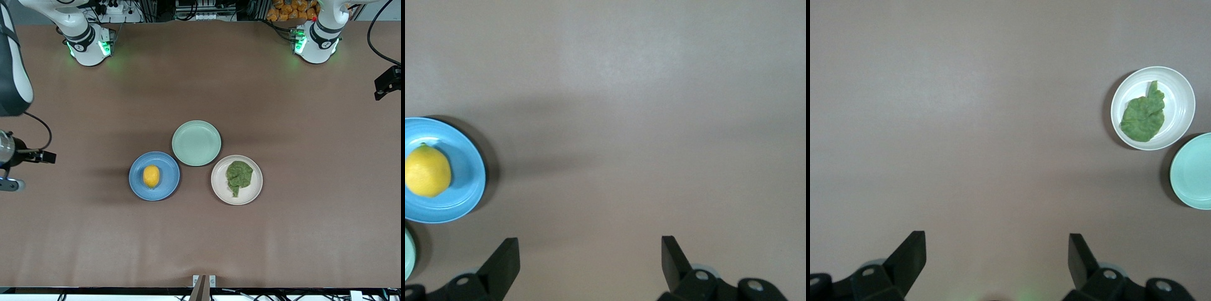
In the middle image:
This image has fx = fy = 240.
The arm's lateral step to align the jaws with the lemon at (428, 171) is twenty-seven centimetres left.
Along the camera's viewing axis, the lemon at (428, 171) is thirty-nine centimetres out.
